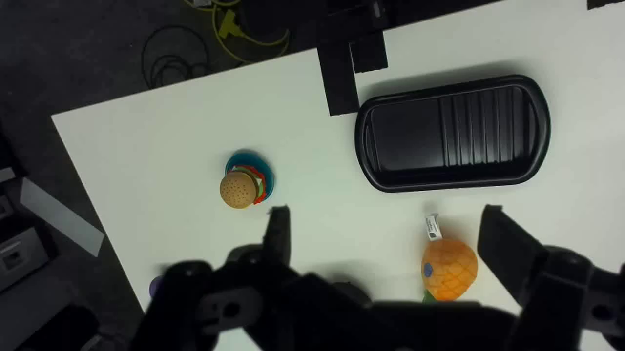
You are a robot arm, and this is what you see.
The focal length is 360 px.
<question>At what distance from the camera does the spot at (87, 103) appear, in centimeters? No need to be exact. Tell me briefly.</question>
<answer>The depth of the spot at (87, 103) is 188 centimeters.</answer>
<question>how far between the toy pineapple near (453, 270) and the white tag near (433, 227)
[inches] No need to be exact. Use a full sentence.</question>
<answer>From the toy pineapple near (453, 270) to the white tag near (433, 227) it is 3 inches.</answer>
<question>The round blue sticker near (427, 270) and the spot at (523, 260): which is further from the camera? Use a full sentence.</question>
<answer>Between the round blue sticker near (427, 270) and the spot at (523, 260), the greater distance from the camera belongs to the round blue sticker near (427, 270).</answer>
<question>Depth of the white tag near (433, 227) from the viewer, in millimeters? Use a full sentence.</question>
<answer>The estimated depth of the white tag near (433, 227) from the camera is 569 millimeters.</answer>
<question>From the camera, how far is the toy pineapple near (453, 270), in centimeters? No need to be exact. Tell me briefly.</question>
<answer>The depth of the toy pineapple near (453, 270) is 53 centimeters.</answer>
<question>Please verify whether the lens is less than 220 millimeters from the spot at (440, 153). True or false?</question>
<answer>false</answer>
